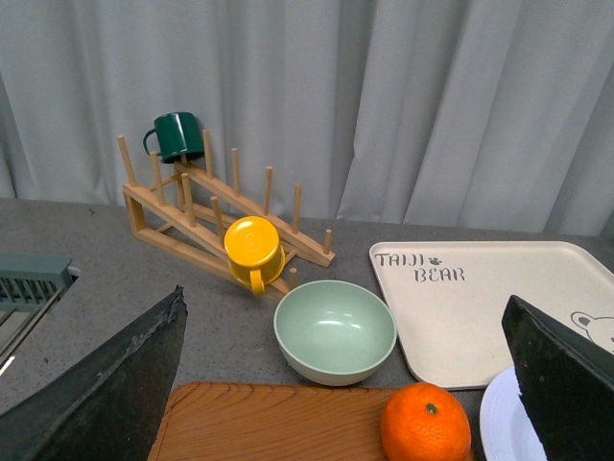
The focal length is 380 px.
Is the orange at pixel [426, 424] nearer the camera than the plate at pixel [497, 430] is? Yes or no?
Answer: yes
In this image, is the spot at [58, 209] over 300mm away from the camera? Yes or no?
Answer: yes
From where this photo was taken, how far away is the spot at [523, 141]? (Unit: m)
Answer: approx. 0.624m
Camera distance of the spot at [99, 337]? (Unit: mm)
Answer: approx. 454mm
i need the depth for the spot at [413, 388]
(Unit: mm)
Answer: approx. 337mm
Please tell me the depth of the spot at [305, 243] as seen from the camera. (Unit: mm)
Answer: approx. 594mm
